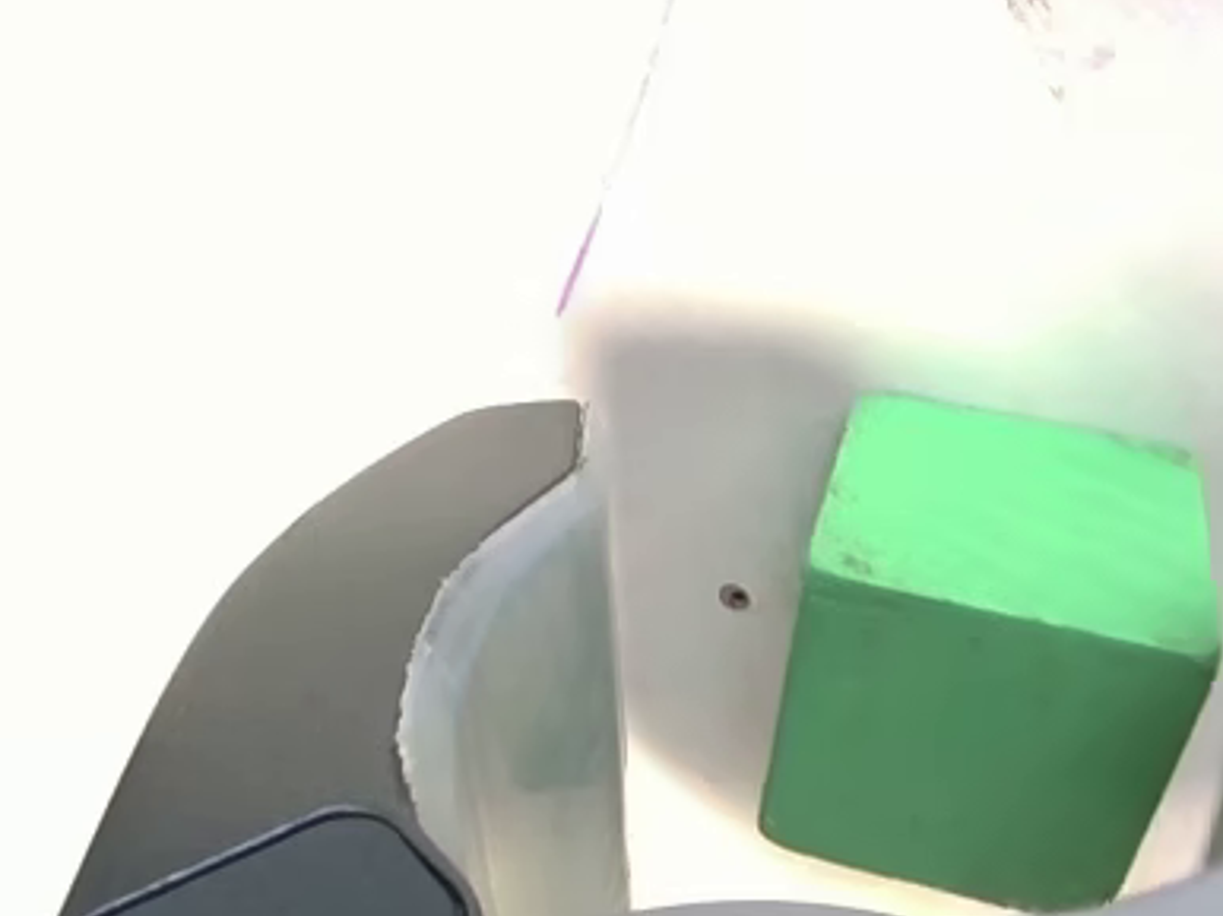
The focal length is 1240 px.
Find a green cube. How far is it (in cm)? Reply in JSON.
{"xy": [990, 654], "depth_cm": 12.4}
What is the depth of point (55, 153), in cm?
17.3
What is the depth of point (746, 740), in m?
0.191
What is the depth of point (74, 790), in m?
0.258
